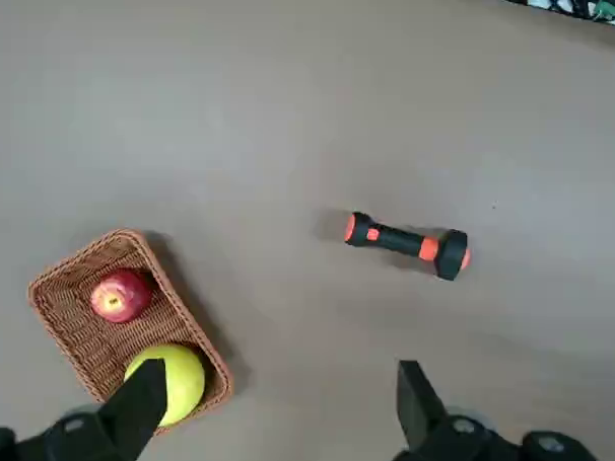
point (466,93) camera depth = 59.1 cm
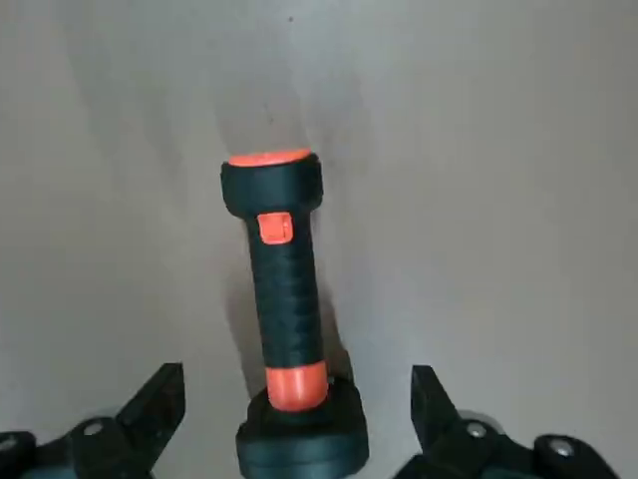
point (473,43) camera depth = 22.5 cm
